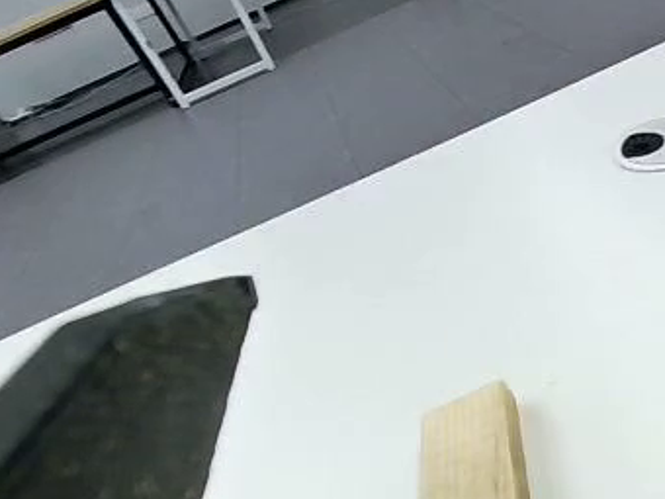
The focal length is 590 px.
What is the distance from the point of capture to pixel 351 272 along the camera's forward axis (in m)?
0.401

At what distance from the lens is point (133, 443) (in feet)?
0.233

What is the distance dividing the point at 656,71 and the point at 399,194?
0.228m

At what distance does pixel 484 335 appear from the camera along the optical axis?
303mm

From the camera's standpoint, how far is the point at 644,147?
370mm

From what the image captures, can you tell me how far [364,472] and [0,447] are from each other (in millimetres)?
228

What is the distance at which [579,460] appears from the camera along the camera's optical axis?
22.1 centimetres

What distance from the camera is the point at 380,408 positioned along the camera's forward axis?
0.295 metres

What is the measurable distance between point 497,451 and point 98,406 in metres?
0.190

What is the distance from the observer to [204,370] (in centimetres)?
8.7

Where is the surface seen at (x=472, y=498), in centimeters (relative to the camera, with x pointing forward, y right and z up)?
(21.2, 5.2, -9.2)

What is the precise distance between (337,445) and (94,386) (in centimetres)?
23.7

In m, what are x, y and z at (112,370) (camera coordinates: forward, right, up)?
(0.069, -0.023, -0.013)

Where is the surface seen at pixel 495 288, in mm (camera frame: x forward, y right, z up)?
(329, 94, -23)

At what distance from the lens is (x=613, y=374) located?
0.245 m

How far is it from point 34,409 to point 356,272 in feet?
1.111

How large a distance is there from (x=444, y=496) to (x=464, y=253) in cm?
17.8

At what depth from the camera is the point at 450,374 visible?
0.291 m
